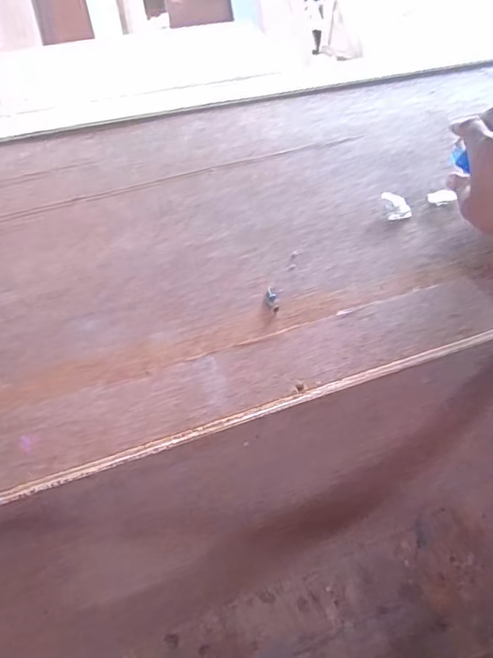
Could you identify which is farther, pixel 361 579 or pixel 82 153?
pixel 361 579

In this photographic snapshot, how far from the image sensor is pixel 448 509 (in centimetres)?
82.9

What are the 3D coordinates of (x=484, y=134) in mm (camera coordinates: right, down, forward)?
(223, -181, 480)

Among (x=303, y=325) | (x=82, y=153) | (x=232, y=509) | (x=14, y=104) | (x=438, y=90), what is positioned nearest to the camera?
(x=303, y=325)

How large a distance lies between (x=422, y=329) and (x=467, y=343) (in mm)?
39

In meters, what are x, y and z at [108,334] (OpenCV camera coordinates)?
(-0.120, 0.006, 0.442)

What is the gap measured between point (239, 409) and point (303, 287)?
15.4cm

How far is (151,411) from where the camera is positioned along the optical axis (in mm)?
384

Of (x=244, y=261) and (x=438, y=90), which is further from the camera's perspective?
(x=438, y=90)

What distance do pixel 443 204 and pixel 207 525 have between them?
436 millimetres

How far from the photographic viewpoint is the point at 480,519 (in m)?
0.810

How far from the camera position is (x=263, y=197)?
23.17 inches

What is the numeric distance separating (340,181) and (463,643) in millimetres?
664

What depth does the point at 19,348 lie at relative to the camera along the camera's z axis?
431 mm

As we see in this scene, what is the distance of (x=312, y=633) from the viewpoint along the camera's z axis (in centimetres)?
70.1

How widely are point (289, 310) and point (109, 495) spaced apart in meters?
0.219

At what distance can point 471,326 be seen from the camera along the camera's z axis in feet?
1.437

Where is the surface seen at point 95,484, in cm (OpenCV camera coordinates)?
(-11.0, 11.3, 36.3)

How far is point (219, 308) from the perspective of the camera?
18.27 inches

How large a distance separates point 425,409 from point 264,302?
7.68 inches

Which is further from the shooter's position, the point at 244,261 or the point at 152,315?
the point at 244,261

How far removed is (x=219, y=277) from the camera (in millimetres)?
495

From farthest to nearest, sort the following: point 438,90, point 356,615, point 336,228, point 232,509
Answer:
point 438,90 > point 356,615 > point 336,228 > point 232,509
